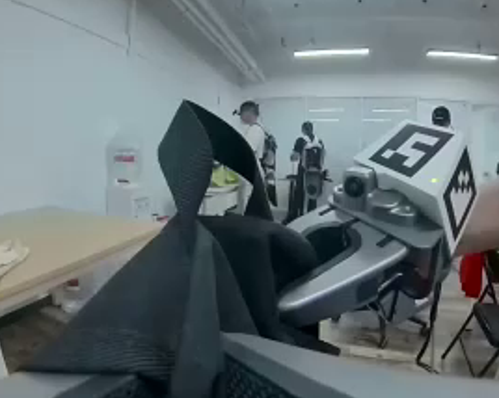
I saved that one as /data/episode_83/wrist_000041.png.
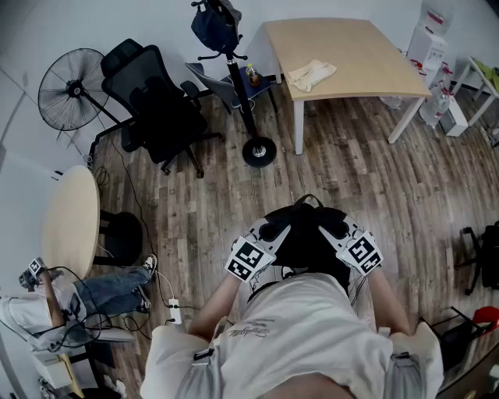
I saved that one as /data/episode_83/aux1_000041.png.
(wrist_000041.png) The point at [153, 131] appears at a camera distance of 3.0 m.
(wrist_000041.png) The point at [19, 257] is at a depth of 0.7 m.
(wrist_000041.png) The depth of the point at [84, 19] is 1.8 m.
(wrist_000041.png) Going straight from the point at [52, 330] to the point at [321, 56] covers 6.3 m.
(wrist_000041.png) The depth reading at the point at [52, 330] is 1.6 m.
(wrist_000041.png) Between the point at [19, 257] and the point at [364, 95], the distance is 6.0 m.
